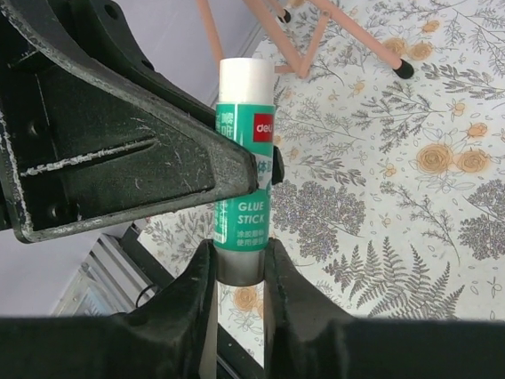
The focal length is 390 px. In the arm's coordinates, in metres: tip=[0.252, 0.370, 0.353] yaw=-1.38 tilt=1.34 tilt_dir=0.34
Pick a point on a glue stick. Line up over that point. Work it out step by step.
Glue stick: at (246, 74)
Going straight down, the gripper lands at: (418, 326)
Gap right in the picture: about 0.031 m (measured parallel to the ground, though from here the point appears left of the landing spot)
Gap up in the picture: about 0.039 m
Picture right, in the arm's axes = (cos(yaw), sin(yaw)) = (cos(-1.38), sin(-1.38)) = (0.190, -0.982)
Picture up, in the arm's axes = (-sin(yaw), cos(yaw)) = (0.982, 0.190)
Move = gap right * picture right + gap up * picture up = 0.031 * (0.190, -0.982) + 0.039 * (0.982, 0.190) = (0.044, -0.023) m
New position = tip + move = (0.252, 0.370) + (0.044, -0.023) = (0.296, 0.347) m
Distance to move = sqrt(0.044^2 + (-0.023)^2) = 0.050 m
Lined up already (within 0.02 m)? 0.050 >= 0.02, so no
